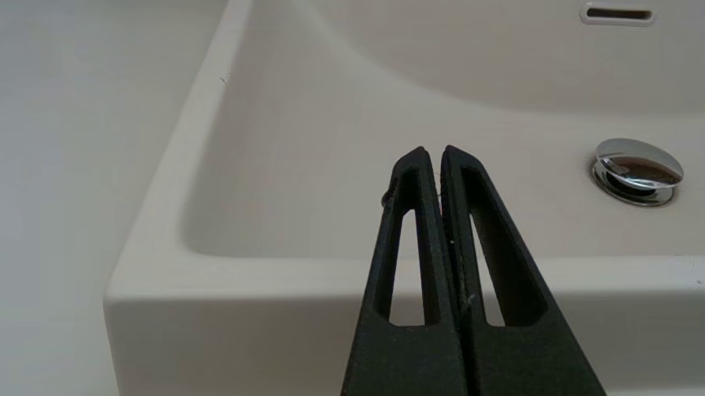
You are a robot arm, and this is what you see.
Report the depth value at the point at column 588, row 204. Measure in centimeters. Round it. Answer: 37 centimeters.
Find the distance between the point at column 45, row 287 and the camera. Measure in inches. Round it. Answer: 9 inches.
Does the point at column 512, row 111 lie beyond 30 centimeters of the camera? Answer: Yes.
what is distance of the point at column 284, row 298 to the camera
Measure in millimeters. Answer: 143 millimeters.
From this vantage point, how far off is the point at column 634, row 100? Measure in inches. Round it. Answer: 18 inches.
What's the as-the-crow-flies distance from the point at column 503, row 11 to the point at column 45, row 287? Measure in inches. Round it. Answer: 14 inches.
